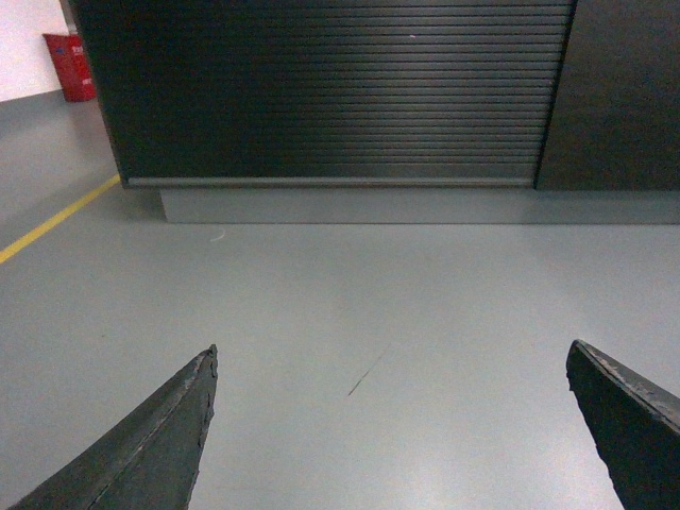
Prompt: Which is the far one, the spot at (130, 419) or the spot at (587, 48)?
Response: The spot at (587, 48)

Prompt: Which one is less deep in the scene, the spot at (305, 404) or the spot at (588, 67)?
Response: The spot at (305, 404)

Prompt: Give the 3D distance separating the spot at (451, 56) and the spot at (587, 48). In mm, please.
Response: About 361 millimetres

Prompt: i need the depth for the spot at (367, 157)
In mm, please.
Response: About 1308 millimetres

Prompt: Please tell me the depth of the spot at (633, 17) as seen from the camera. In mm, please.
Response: About 1102 millimetres

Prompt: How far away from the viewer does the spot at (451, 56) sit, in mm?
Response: About 1167 millimetres

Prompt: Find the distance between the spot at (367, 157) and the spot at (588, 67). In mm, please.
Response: About 654 millimetres

